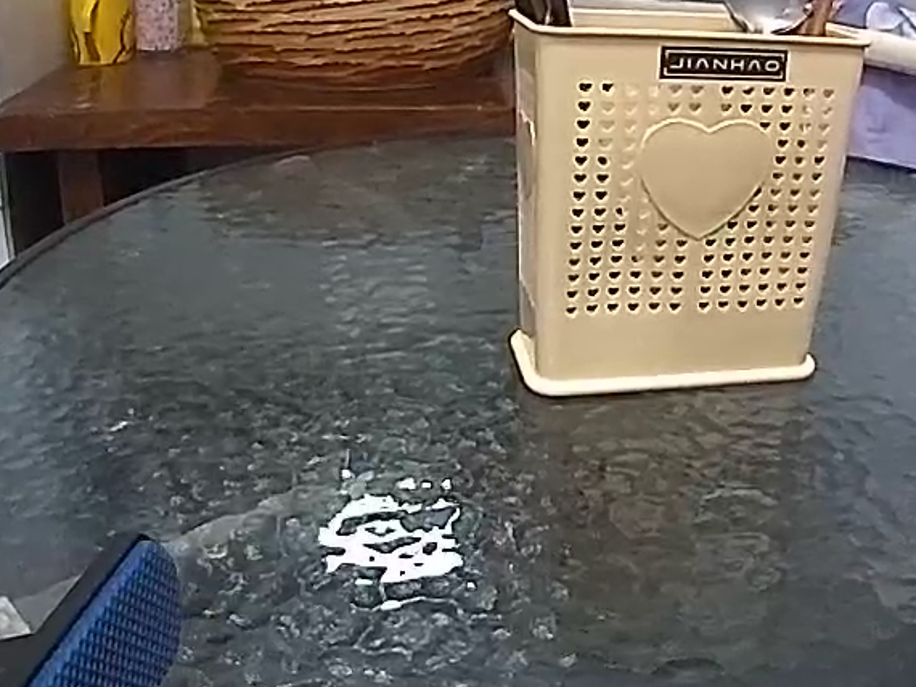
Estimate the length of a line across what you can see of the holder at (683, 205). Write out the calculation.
True size ≈ 13.8 cm
Edges: (520, 202), (837, 203)
Size in the image = sqrt((837 - 520)^2 + (203 - 202)^2) = 317 px
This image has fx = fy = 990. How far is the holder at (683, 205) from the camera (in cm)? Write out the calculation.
Depth = focal length * true size / size in the image = 990 * 13.8 / 317 = 43.1 cm
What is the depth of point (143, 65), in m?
1.13
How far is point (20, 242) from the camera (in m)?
0.99
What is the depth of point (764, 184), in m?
0.41
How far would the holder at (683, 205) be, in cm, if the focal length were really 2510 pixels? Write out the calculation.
Depth = focal length * true size / size in the image = 2510 * 13.8 / 317 = 109.3 cm
